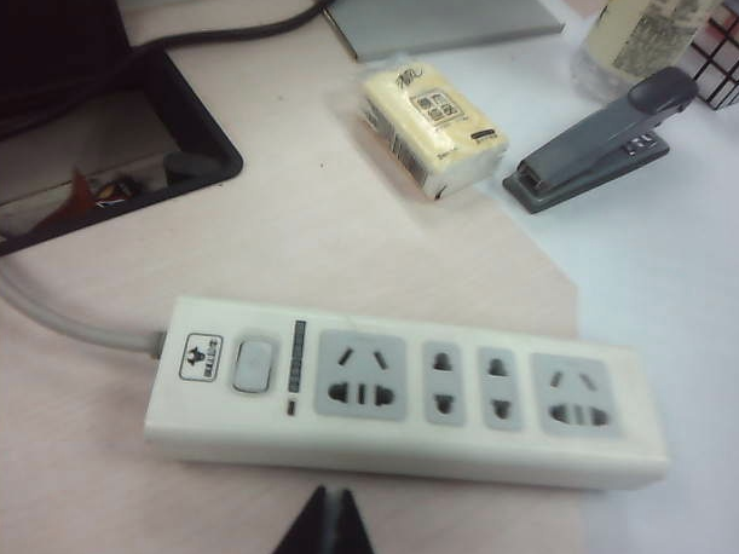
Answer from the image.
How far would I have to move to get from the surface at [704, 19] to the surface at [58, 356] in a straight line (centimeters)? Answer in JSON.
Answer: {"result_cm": 40.1}
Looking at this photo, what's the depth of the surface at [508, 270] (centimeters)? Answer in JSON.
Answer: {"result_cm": 29.3}
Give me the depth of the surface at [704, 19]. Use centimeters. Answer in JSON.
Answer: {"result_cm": 33.7}
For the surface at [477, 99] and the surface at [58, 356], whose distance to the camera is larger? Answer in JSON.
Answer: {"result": "surface at [477, 99]"}
